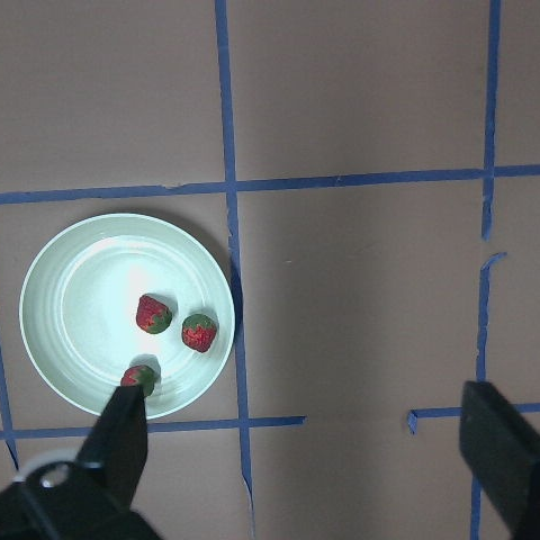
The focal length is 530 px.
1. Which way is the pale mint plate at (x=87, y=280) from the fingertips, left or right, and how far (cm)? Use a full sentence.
To line the gripper up with the pale mint plate, it needs to move 18.6 cm to the left.
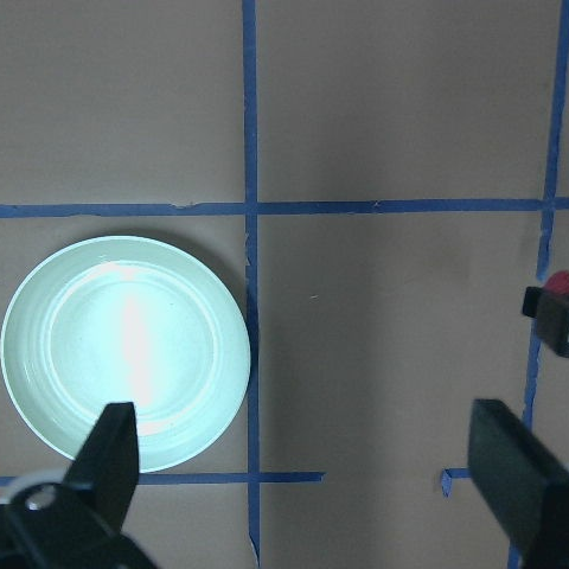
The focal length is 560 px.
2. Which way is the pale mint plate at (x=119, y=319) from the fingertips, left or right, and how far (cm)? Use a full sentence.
To line the gripper up with the pale mint plate, it needs to move 13.5 cm to the left.
